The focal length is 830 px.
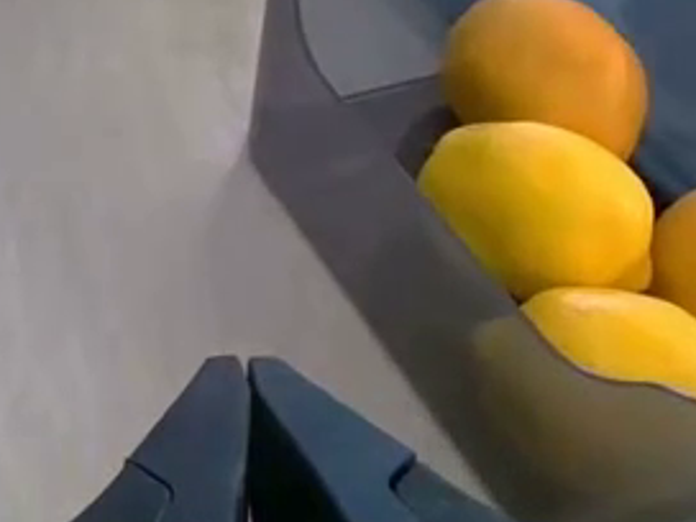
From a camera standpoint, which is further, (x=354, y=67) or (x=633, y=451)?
(x=354, y=67)

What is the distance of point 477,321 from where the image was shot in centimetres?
21.7

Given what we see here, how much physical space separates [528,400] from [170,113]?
0.158 meters

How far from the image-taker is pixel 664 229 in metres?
0.268

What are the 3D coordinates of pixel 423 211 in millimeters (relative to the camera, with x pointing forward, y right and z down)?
(220, 18, -13)

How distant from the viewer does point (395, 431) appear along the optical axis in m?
0.239

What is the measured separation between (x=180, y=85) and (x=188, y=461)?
0.819 feet

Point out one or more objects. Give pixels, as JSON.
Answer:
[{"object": "part-filled dark grey basket", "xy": [372, 121]}]

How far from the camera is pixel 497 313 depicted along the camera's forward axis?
20.9 cm

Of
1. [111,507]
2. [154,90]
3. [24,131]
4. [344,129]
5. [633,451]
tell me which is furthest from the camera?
[154,90]

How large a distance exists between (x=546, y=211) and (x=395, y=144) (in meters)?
0.082

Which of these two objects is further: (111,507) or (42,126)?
(42,126)

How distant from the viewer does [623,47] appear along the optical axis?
29.2cm

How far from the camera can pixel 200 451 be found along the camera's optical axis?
0.247ft

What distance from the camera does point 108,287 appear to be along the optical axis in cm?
23.8

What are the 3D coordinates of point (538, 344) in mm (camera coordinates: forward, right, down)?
(200, 41, 19)

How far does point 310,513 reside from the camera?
0.246ft

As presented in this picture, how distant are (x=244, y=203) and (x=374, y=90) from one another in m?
0.082
